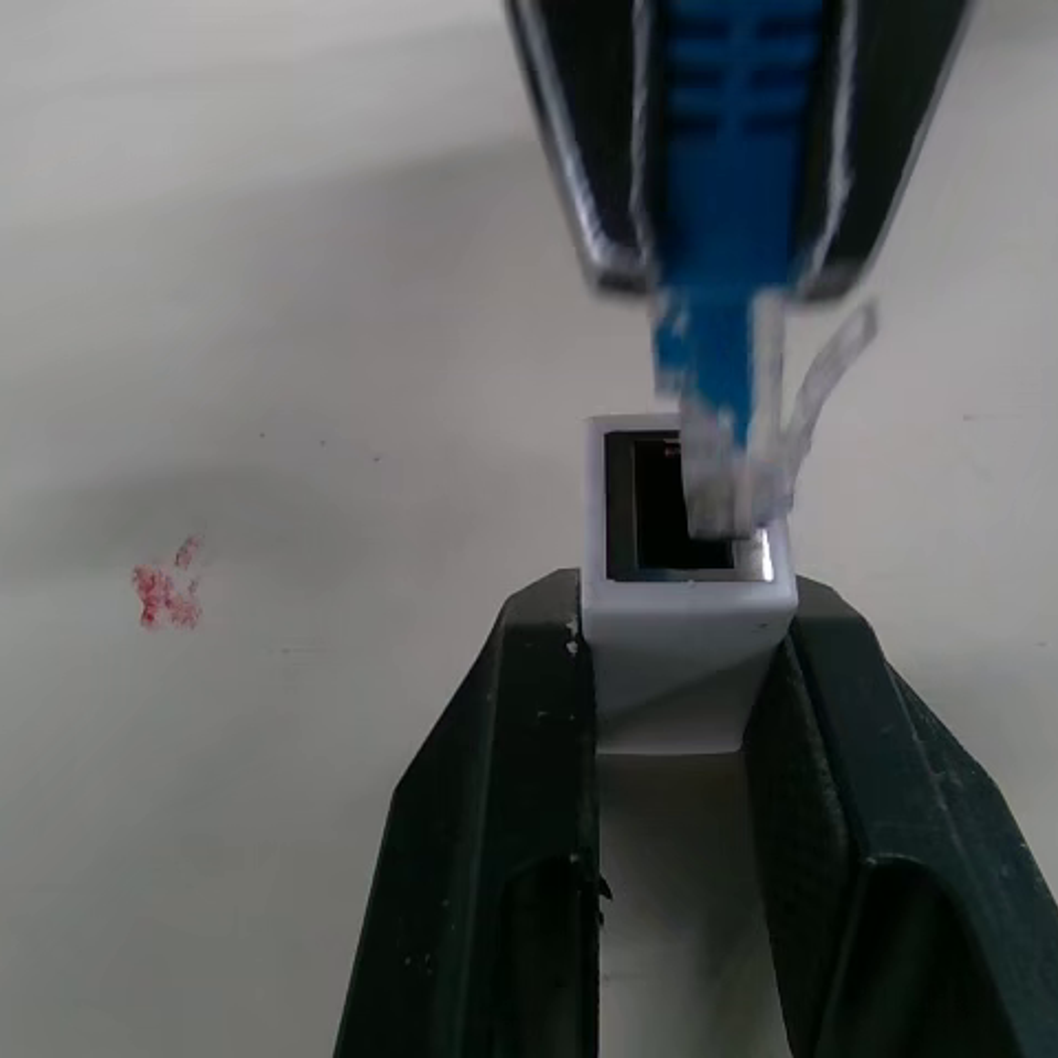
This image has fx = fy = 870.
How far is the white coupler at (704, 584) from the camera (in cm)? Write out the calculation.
True size ~ 1.8 cm
Opposite edges: (583, 584), (794, 584)
Size in pixels = 794 - 583 = 211 px
Distance = focal length * true size / size in pixels = 870 * 1.8 / 211 = 7.4 cm
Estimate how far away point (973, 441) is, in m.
0.11
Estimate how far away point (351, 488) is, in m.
0.12
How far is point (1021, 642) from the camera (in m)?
0.10
